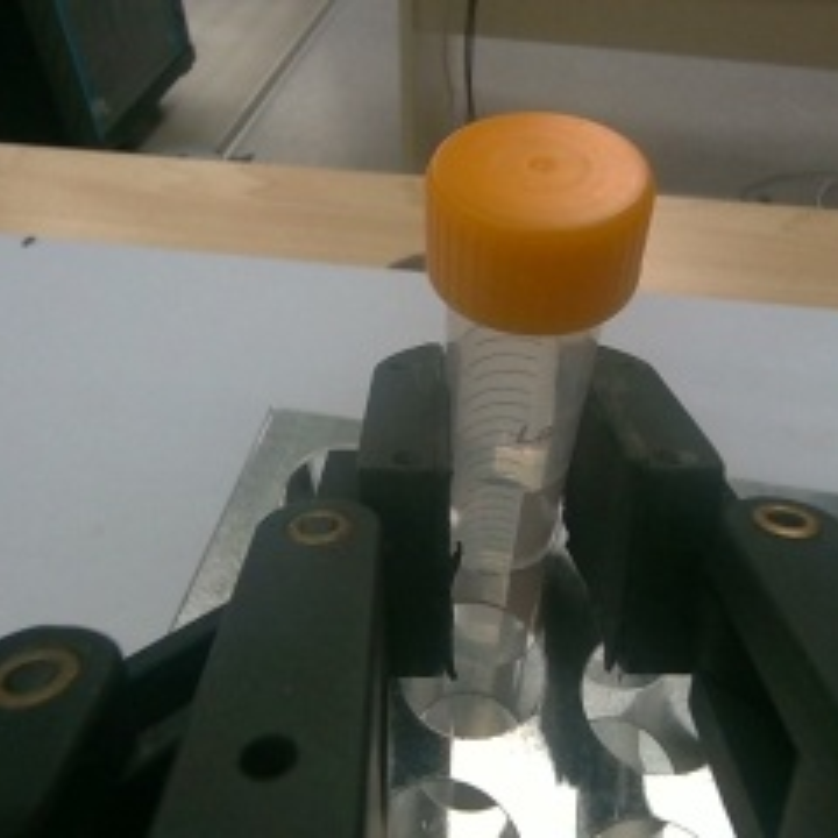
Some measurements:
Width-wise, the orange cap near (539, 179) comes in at 0.7 inches.
